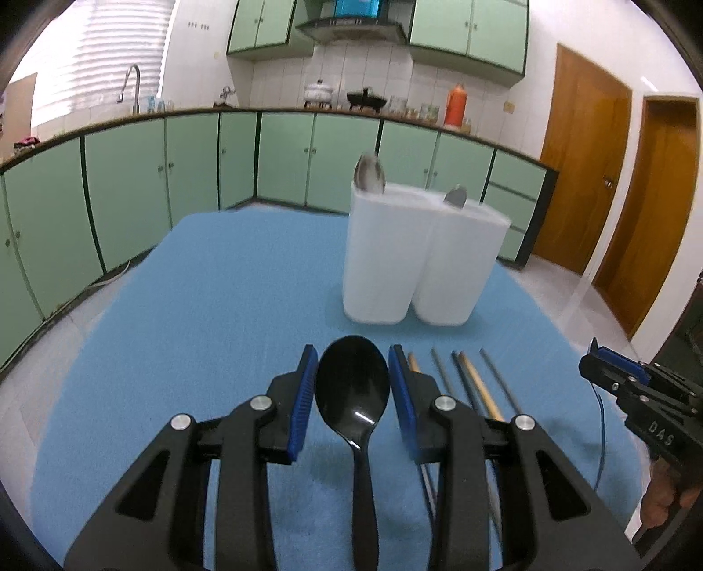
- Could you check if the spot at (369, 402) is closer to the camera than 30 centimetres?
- Yes.
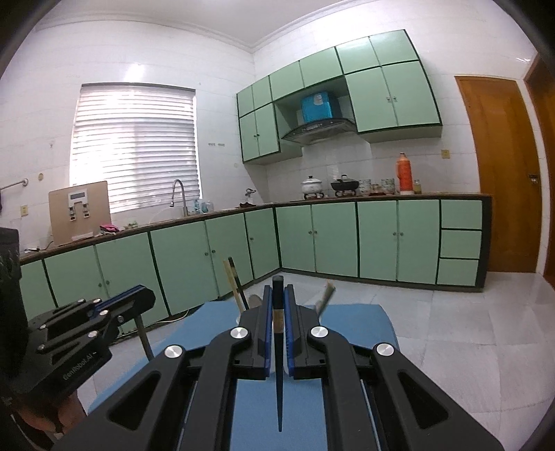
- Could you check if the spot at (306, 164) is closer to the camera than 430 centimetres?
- Yes.
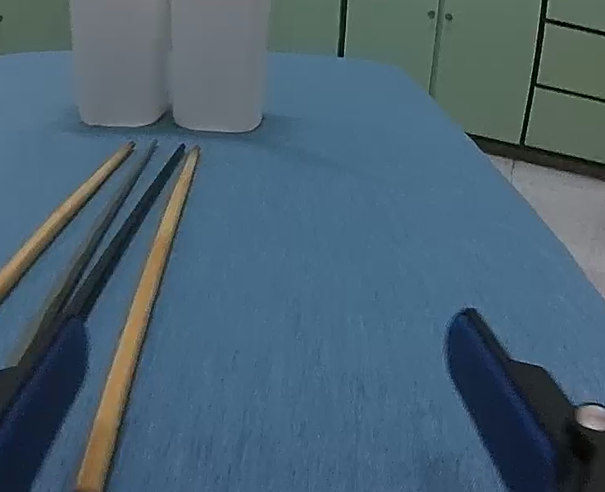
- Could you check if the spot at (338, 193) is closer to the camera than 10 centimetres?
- No.
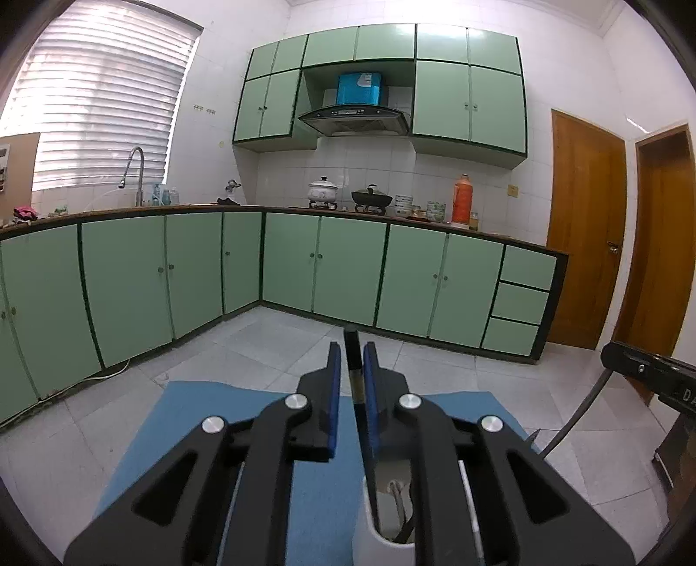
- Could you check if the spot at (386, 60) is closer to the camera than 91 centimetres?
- No.
